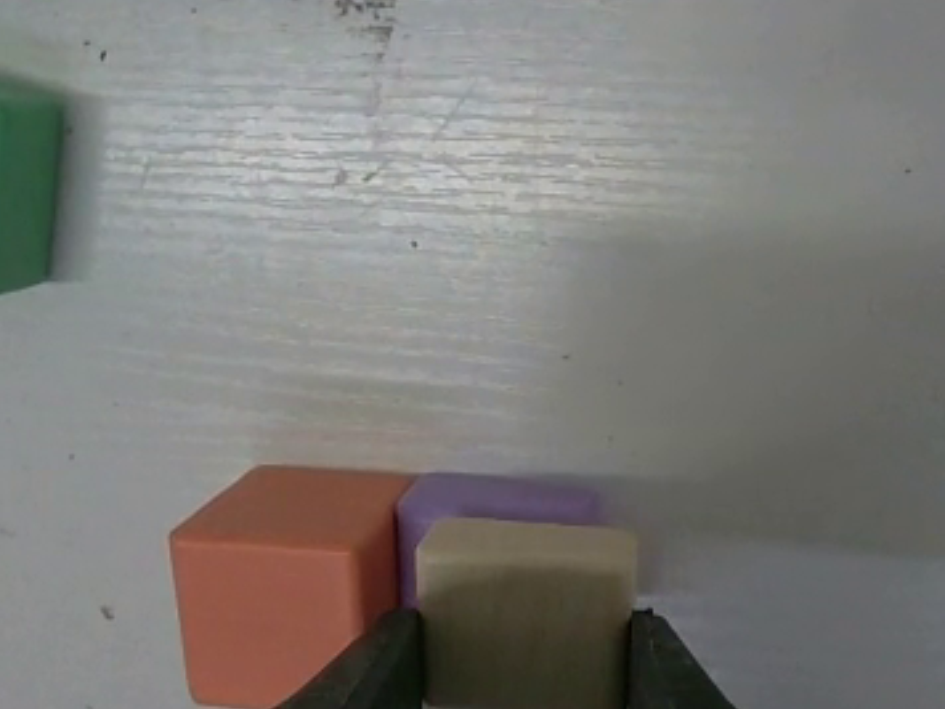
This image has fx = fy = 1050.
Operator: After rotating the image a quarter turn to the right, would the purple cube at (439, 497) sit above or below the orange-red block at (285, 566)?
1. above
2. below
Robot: 2.
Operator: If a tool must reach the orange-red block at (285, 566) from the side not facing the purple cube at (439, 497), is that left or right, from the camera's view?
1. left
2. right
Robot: 1.
